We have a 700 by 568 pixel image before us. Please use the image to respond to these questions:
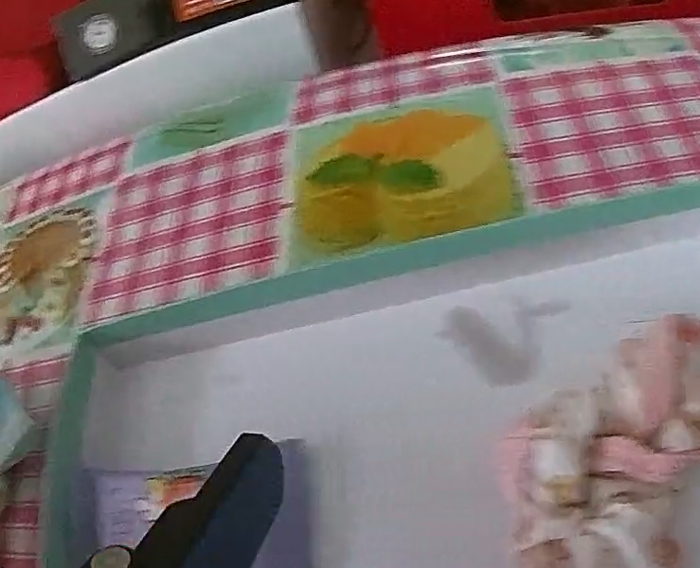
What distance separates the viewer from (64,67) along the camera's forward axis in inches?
17.06

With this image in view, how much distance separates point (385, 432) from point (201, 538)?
133 mm

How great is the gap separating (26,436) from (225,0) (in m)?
0.32

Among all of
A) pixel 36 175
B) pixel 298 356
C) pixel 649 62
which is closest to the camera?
pixel 298 356

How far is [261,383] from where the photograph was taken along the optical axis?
0.777 feet

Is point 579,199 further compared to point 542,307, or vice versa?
point 579,199

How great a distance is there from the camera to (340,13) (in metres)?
0.46

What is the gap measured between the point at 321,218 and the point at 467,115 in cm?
9.6

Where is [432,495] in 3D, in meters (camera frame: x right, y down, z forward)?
(0.026, 0.072, 0.188)

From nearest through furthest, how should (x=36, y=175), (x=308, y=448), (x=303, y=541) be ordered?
1. (x=303, y=541)
2. (x=308, y=448)
3. (x=36, y=175)

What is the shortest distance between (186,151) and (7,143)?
0.25 m

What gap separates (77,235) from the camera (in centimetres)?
34.9

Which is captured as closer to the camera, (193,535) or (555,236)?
(193,535)

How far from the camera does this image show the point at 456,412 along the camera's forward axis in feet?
0.67

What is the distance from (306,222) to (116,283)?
117 millimetres

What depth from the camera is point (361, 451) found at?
0.21m

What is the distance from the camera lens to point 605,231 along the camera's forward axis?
21.2 cm

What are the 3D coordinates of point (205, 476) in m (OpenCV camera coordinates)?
(-0.055, 0.068, 0.197)

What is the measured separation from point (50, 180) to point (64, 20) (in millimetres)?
125

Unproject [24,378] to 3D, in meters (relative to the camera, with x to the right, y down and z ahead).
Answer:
(-0.191, 0.052, 0.294)

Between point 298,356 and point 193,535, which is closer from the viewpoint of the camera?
point 193,535

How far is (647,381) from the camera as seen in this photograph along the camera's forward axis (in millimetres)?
155

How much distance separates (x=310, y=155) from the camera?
316mm
